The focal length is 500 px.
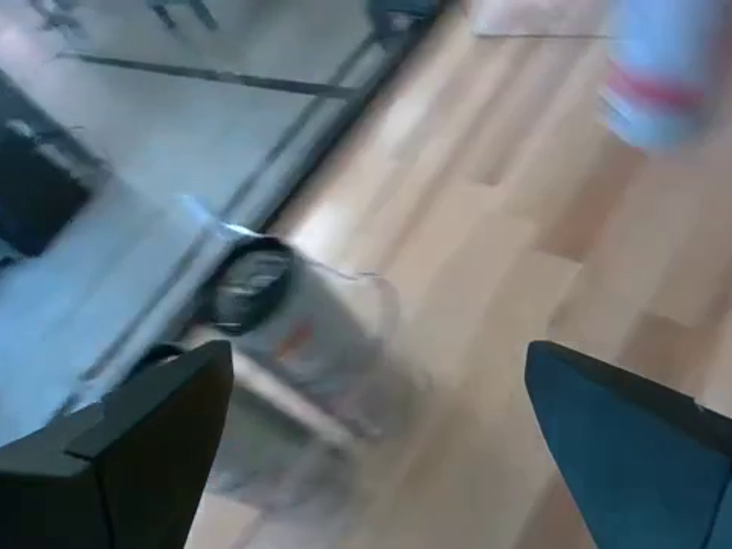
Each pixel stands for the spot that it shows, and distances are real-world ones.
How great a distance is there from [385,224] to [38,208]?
2703 mm

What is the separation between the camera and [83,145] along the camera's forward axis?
9.306ft

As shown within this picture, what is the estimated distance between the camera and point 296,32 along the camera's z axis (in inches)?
110.47

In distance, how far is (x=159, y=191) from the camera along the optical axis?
2455 millimetres

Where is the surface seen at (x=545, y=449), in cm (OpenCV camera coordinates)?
(10.3, 10.0, 28.7)

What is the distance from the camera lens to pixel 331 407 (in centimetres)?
26.3

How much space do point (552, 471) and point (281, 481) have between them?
15.1 centimetres

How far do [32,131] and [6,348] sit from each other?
3.888ft

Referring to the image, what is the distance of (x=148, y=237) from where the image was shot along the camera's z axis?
226.2 centimetres

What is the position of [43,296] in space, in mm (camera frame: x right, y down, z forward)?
(-1585, 109, 2331)

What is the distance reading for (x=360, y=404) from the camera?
271 mm

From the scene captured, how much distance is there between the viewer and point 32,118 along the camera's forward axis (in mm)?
2567

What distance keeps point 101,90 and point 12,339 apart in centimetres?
209.5

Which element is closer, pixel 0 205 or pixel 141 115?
pixel 0 205

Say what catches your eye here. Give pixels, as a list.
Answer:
- clear bin (250, 290)

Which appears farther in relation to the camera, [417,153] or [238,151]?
[238,151]

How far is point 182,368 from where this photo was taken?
3.39 inches

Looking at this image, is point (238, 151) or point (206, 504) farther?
point (238, 151)
